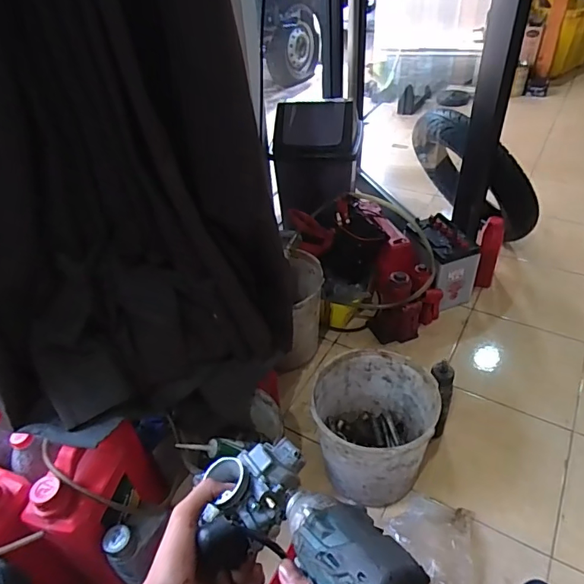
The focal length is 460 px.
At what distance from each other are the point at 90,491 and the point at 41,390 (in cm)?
17.5

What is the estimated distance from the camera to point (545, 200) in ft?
5.597

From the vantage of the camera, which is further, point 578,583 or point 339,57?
point 339,57

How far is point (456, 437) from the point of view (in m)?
1.028

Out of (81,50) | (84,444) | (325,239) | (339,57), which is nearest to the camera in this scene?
(81,50)

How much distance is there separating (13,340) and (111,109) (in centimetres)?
36.5

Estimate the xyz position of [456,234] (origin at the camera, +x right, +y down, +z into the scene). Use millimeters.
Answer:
(446, -157, 1256)

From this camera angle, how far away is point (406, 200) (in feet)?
5.801

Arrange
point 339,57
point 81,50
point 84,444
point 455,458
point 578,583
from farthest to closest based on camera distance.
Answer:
point 339,57, point 455,458, point 578,583, point 84,444, point 81,50

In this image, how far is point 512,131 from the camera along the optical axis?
2.107 metres

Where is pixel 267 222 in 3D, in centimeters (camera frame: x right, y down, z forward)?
(-4.4, -12.6, 84.4)

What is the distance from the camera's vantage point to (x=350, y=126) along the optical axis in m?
1.261

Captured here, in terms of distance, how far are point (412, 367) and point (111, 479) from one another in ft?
1.870

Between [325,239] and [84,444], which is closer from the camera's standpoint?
[84,444]

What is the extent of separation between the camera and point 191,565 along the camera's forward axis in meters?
0.373

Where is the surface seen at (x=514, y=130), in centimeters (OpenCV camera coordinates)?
(101.1, -73.1, 209.7)

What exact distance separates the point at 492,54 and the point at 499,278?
0.645 m

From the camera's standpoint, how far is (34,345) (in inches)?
27.86

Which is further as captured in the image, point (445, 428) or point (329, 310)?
point (329, 310)

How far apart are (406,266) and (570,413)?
1.734 feet

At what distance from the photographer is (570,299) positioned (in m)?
1.316

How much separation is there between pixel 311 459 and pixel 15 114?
2.800 ft

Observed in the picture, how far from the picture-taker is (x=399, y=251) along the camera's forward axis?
50.73 inches
